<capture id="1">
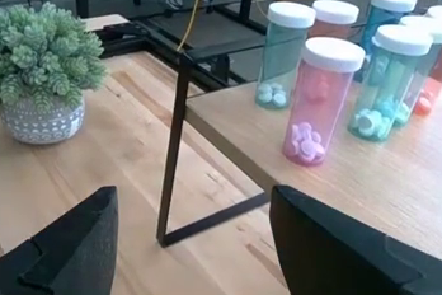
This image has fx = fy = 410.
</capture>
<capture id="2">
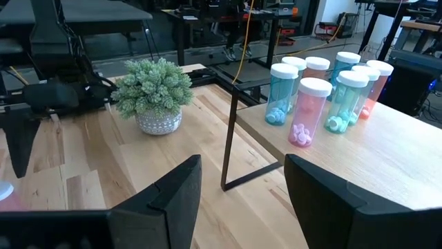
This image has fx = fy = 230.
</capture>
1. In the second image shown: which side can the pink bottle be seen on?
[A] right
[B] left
[A]
